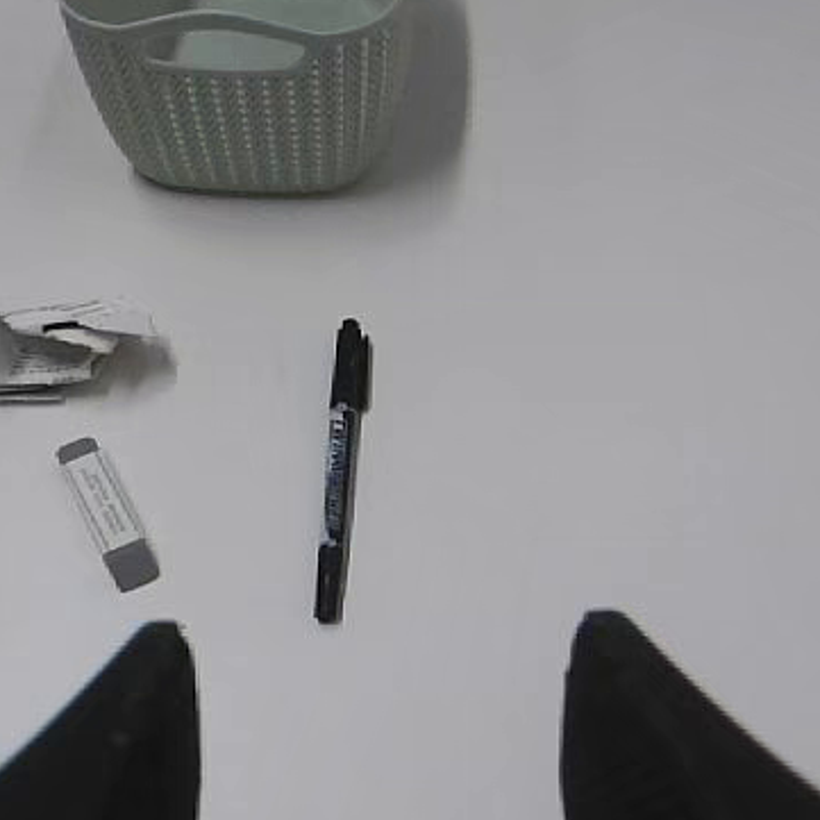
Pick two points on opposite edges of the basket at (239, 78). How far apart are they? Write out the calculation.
Real span ~ 13.5 cm
Opposite edges: (87, 79), (405, 79)
Apparent span = 405 - 87 = 318 px
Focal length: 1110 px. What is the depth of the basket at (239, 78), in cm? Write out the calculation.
Distance from the camera = focal length * real span / apparent span = 1110 * 13.5 / 318 = 47.1 cm
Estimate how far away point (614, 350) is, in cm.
45.6
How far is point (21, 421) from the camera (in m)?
0.434
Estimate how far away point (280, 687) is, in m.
0.364
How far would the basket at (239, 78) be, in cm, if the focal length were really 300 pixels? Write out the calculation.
Distance from the camera = focal length * real span / apparent span = 300 * 13.5 / 318 = 12.7 cm
